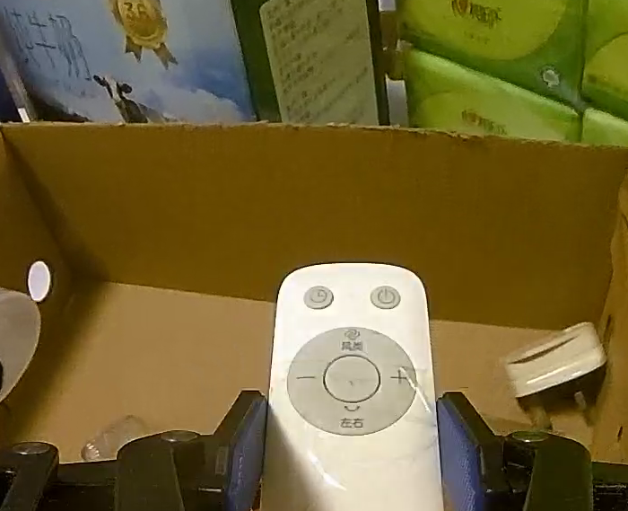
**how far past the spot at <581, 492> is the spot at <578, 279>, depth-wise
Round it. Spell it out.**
twenty-three centimetres

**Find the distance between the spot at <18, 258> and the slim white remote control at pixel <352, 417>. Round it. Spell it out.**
twenty-nine centimetres

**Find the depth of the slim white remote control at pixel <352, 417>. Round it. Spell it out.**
fourteen centimetres

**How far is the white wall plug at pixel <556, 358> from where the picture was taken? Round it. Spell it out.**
twenty-nine centimetres

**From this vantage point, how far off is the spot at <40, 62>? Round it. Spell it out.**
forty-three centimetres

